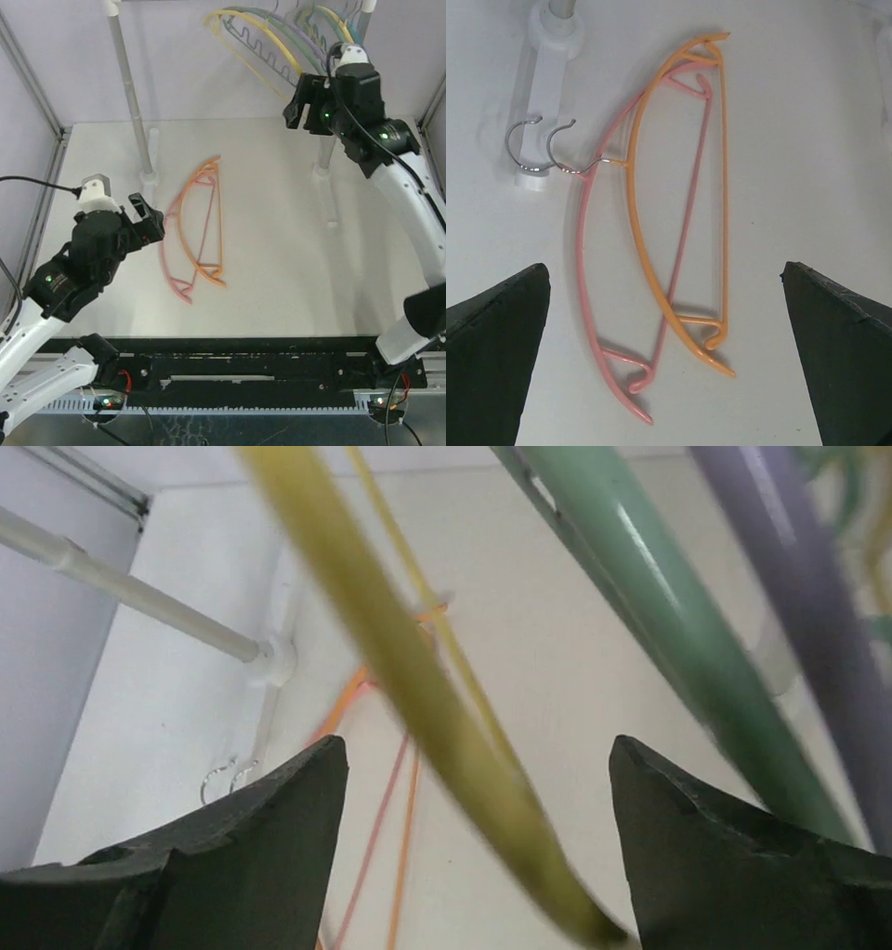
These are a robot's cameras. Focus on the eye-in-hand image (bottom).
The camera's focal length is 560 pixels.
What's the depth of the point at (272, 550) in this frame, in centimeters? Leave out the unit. 68.8
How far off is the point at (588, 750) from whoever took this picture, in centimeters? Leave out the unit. 48.5
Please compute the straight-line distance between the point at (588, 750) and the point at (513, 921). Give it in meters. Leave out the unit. 0.159
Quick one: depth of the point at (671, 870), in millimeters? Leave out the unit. 100
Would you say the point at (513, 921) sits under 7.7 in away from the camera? no
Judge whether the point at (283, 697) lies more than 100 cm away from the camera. no
